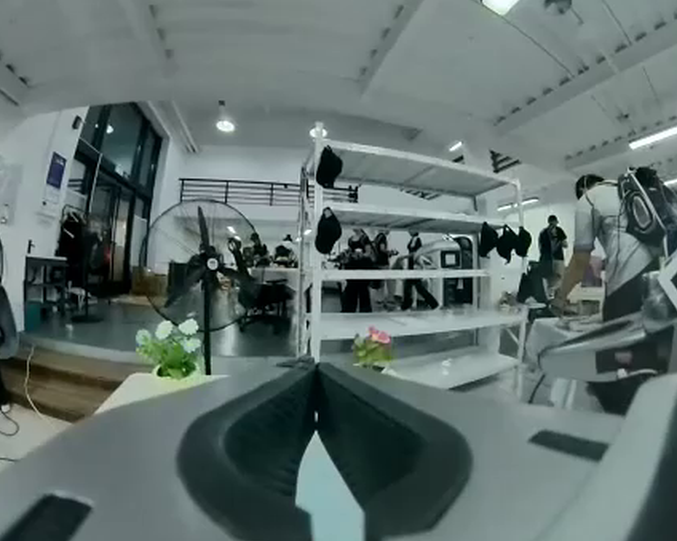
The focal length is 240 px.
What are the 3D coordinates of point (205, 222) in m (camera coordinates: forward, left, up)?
(1.234, 0.760, 0.267)

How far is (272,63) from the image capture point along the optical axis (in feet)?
5.393

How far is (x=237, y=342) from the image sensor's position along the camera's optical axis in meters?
2.346

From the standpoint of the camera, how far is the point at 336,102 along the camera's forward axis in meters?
1.982

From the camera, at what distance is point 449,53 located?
1550 millimetres

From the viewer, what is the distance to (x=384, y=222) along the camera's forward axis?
196.1 centimetres

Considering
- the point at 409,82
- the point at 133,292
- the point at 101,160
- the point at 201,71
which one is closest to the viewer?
the point at 201,71

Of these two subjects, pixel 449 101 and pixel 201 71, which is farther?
pixel 449 101

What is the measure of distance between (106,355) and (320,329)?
1.882m

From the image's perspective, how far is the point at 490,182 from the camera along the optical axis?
199.6 cm

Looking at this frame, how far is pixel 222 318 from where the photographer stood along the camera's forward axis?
1381 mm

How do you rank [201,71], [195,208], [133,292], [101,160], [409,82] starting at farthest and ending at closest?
[133,292] > [101,160] > [409,82] > [201,71] > [195,208]

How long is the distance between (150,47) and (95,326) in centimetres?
287.1

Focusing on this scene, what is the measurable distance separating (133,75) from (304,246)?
2.302 metres

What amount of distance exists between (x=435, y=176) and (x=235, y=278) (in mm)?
1781

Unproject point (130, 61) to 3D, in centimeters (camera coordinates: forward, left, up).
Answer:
(118.5, 179.9, 182.2)

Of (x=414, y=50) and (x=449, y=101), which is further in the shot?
(x=449, y=101)

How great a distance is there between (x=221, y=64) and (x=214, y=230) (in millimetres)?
1663

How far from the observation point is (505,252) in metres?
1.824

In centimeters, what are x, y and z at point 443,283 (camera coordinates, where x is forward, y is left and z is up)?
(438.8, -195.3, -25.6)

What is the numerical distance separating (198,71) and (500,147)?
357.6cm

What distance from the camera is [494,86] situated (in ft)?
6.200

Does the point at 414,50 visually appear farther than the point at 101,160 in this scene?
No
